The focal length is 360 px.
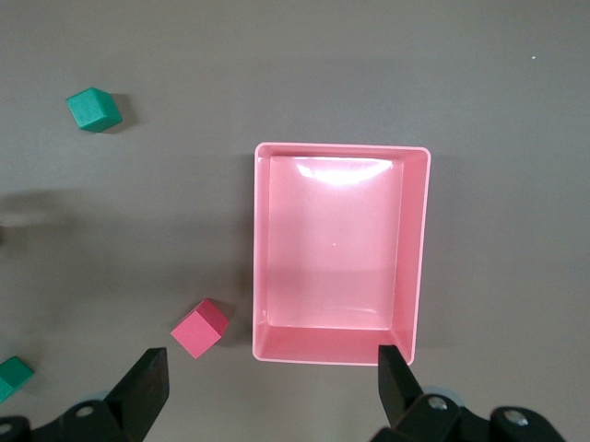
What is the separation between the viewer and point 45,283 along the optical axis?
0.633 meters

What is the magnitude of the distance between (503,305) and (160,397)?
2.055ft

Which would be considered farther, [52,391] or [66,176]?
[52,391]

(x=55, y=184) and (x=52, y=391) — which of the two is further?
(x=52, y=391)

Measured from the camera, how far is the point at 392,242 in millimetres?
597

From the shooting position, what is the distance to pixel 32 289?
636mm

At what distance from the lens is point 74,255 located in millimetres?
624

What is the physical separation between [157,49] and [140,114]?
0.352ft

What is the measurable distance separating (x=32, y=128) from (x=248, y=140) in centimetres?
36.5

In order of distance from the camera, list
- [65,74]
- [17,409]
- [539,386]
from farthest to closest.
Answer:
[17,409] > [539,386] > [65,74]

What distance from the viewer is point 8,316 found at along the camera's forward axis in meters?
0.645

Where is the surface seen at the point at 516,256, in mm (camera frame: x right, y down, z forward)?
(370, 57, 596)

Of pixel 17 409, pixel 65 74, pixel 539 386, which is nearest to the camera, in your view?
pixel 65 74

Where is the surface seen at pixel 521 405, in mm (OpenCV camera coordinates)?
(403, 330, 635)

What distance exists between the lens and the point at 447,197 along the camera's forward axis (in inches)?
23.07

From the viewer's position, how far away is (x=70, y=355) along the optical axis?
0.653 m

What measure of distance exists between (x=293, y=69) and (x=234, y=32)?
0.110 m

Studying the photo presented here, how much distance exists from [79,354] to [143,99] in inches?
18.65

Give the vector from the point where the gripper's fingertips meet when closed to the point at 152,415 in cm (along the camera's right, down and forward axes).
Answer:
(-4.3, 1.2, -3.2)

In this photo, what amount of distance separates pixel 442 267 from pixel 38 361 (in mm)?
751

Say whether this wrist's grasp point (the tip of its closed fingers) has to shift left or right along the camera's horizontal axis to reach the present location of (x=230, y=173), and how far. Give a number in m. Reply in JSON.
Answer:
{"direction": "left", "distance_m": 0.101}

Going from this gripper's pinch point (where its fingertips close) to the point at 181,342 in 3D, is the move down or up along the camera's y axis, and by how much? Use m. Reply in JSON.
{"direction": "down", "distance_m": 0.134}

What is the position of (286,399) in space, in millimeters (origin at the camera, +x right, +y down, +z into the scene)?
(-20, 324, 650)

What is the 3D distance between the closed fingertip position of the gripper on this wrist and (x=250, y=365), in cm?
52.3

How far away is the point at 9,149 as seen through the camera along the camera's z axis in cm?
60.0

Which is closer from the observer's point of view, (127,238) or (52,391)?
(127,238)

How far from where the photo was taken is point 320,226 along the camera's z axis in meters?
0.599
